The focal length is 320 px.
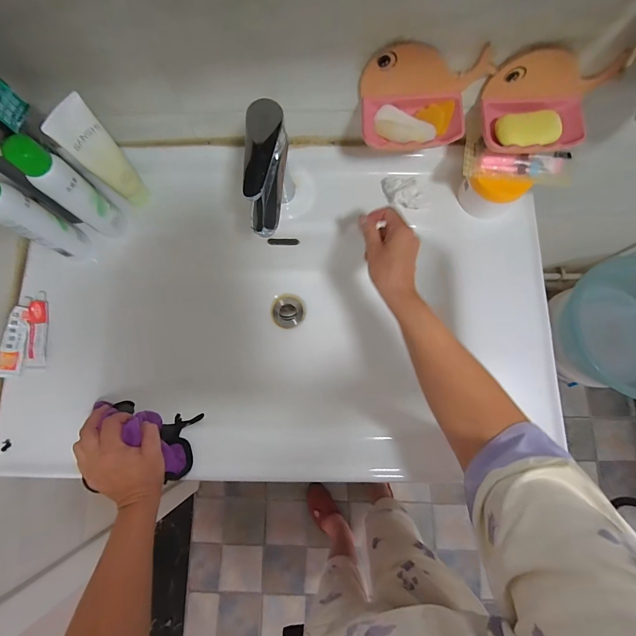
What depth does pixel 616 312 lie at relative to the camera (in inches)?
36.49

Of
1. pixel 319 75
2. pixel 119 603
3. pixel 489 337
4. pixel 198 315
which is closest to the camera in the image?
pixel 119 603

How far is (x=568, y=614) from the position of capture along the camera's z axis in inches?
7.11

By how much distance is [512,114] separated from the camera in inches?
16.28

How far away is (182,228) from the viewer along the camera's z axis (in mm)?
535

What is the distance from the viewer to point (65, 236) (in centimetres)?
46.2

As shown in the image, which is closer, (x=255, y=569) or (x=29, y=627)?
(x=29, y=627)

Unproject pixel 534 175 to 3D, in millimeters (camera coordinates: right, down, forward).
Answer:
(296, -195, 446)

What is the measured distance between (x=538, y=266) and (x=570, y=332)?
46.4cm

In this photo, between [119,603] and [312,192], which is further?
[312,192]

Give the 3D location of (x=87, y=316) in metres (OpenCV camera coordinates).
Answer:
(-0.354, -0.002, 0.485)

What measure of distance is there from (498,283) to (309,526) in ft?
3.31

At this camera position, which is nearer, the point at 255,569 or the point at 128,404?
the point at 128,404

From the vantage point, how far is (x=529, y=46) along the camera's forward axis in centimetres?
36.2

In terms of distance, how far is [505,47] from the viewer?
1.176ft

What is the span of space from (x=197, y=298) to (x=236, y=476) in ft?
0.97

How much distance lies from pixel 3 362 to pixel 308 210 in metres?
0.50

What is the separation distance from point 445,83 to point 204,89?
0.31 metres

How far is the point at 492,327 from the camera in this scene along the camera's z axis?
1.601 ft

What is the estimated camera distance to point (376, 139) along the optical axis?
405 millimetres

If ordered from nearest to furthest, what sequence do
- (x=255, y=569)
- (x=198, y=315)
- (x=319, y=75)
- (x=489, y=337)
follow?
(x=319, y=75) → (x=489, y=337) → (x=198, y=315) → (x=255, y=569)

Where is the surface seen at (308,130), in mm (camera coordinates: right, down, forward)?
(-15, -283, 487)

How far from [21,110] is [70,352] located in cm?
31.0
